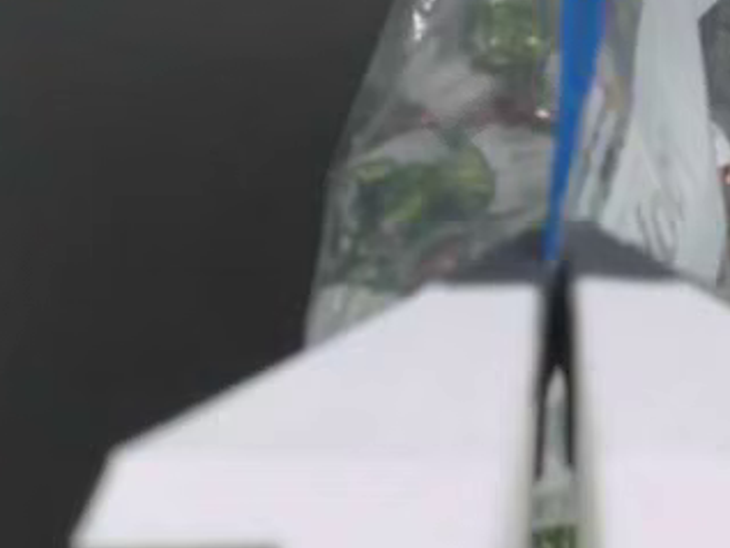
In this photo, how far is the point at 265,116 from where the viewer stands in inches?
12.99

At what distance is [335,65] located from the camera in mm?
338

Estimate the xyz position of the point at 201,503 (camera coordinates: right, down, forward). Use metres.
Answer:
(-0.007, 0.010, 0.067)

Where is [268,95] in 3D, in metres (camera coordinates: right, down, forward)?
(-0.022, -0.040, 0.333)

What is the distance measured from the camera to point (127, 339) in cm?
29.8

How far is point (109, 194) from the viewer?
1.045 ft

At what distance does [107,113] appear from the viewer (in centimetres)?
33.2

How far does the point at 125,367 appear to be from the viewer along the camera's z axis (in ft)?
0.964

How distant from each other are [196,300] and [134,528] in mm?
238

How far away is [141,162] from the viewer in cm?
32.3

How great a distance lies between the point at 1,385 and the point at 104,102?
0.240ft

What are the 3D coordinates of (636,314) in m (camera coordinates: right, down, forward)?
(0.016, 0.002, 0.088)

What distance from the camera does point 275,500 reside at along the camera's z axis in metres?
0.067

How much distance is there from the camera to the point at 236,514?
2.61 inches
